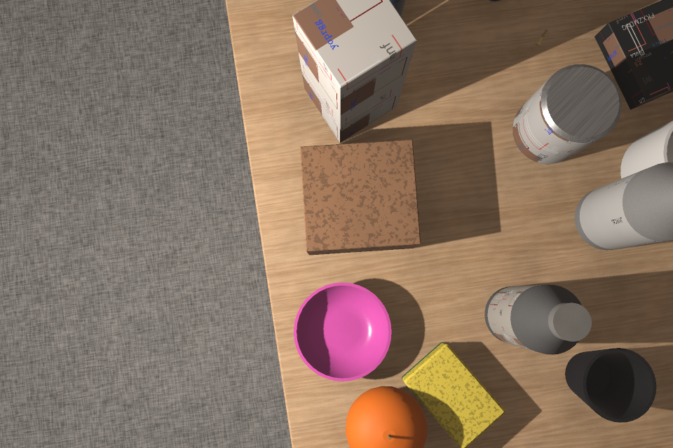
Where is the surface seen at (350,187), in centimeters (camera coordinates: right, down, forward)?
(1.3, -3.6, 65.2)

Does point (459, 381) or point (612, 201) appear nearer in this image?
point (612, 201)

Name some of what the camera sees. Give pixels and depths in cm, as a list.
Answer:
- sponge (453,395): 66.5 cm
- bottle (538,318): 55.5 cm

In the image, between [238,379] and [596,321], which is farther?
[238,379]

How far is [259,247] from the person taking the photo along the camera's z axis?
1.61 m

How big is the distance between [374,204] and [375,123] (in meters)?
0.12

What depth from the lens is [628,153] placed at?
0.71 m

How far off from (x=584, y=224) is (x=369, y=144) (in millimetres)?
236

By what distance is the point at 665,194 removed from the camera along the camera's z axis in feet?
1.79

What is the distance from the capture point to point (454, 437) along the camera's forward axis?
661mm

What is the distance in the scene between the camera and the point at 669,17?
0.70 metres

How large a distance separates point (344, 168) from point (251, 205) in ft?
3.26

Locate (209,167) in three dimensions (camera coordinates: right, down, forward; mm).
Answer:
(-309, -137, 1635)

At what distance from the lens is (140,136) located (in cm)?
164.3

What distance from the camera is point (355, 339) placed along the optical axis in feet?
2.29

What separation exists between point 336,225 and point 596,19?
0.37 meters

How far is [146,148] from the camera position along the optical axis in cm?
164.0
